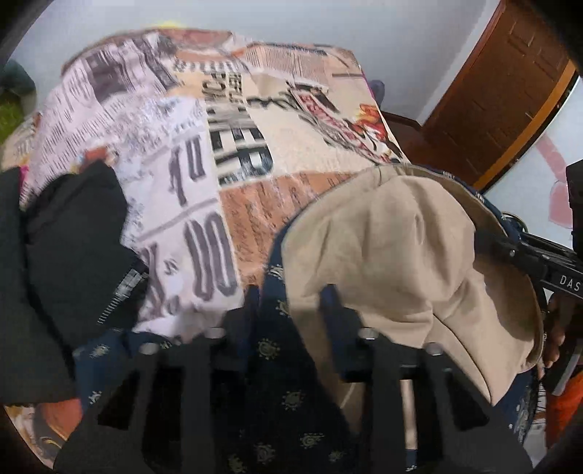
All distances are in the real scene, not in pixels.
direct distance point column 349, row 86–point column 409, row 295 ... 50.8 centimeters
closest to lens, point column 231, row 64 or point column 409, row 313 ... Point column 409, row 313
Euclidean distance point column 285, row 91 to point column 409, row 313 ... 39.6 centimeters
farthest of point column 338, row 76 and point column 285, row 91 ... Point column 338, row 76
